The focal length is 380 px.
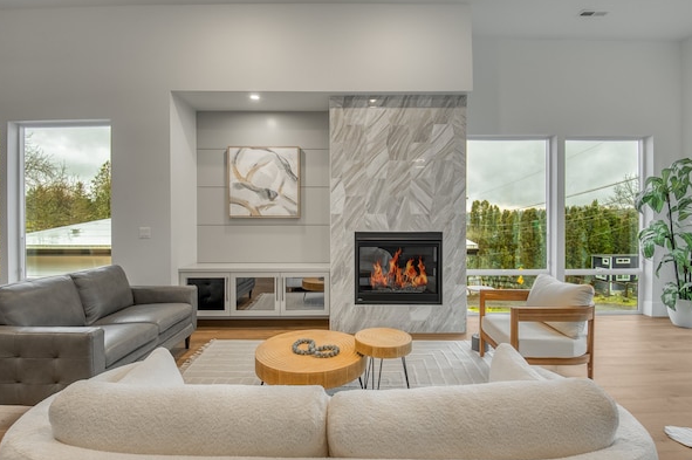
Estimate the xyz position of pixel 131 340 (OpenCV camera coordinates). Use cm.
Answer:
(-150, 77, 266)

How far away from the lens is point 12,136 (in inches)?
165

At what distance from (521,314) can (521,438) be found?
1.98 metres

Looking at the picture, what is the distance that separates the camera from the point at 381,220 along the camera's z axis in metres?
4.19

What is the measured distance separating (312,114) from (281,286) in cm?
216

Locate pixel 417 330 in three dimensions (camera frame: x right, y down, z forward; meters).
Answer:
(0.78, 1.10, 4.19)

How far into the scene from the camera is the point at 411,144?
4.14 m

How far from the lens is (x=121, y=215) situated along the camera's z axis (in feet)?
13.4

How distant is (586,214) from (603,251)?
0.53 meters

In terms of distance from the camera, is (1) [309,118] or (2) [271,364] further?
(1) [309,118]

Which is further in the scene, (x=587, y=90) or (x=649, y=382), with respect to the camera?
(x=587, y=90)

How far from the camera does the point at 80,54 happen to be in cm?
402

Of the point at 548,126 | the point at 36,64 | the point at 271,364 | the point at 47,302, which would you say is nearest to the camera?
the point at 271,364

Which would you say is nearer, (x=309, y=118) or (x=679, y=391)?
(x=679, y=391)

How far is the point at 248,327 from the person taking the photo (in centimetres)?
437

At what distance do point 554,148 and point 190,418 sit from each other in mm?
5194

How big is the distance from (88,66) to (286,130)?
7.20 ft

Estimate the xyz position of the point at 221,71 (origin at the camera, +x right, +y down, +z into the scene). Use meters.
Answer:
(-1.32, -1.68, 4.01)

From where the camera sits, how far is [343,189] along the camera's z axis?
416cm

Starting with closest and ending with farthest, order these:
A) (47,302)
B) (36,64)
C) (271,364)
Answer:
1. (271,364)
2. (47,302)
3. (36,64)

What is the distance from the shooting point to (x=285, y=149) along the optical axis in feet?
15.3

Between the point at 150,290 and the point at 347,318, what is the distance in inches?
79.0

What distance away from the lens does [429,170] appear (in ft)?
13.6
